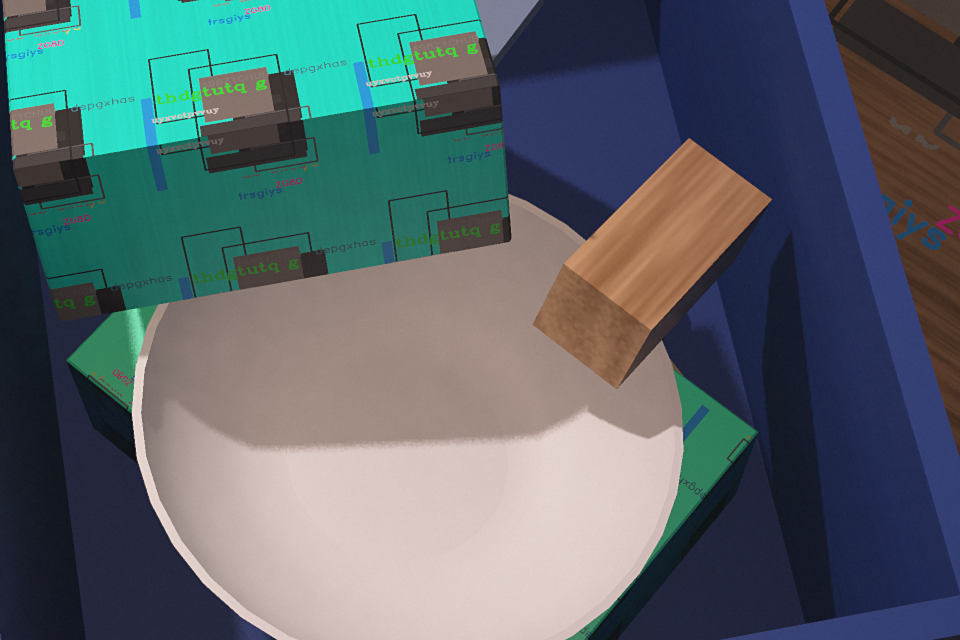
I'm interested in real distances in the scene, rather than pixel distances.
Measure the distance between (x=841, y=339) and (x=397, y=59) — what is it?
0.17m

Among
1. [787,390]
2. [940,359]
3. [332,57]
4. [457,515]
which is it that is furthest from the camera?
[940,359]

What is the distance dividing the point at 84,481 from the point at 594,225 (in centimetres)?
23.7

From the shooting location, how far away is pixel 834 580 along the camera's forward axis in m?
0.81

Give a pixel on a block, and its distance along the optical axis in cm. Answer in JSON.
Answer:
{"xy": [650, 262], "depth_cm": 74.3}

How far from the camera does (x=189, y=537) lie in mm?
723

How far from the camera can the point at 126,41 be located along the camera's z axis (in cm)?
72.4

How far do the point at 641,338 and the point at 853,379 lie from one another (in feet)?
0.23

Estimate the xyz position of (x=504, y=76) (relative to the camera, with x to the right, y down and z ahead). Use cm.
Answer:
(1.1, -10.6, 97.1)

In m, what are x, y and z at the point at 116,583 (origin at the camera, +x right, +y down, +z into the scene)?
(-0.143, 0.103, 0.877)

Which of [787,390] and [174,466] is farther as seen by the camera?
[787,390]

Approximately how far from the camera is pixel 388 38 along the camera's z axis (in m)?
0.72

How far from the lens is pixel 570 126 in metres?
0.96

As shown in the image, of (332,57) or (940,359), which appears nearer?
(332,57)

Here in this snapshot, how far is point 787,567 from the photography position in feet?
2.90

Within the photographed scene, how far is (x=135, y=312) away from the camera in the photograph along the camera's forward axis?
2.772 ft

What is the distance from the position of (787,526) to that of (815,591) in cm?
3.8

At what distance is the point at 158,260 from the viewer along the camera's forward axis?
0.73m
